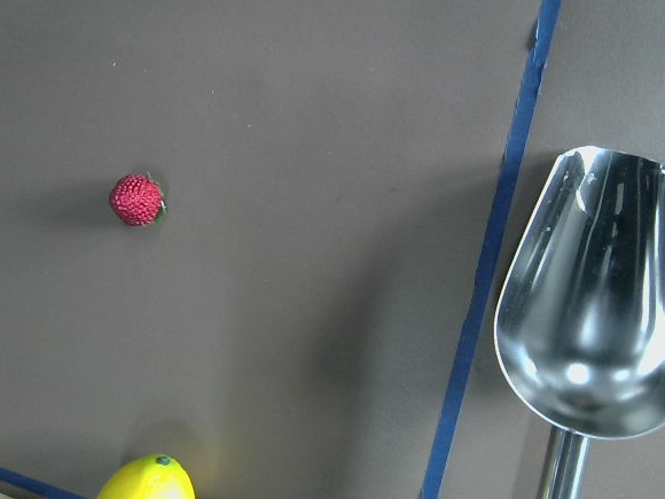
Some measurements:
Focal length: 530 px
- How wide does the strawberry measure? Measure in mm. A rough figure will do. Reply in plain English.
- I'd put it at 31 millimetres.
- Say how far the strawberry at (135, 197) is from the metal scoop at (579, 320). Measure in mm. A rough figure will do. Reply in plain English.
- Close to 258 millimetres.
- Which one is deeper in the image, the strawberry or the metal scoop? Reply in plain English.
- Farther: the strawberry
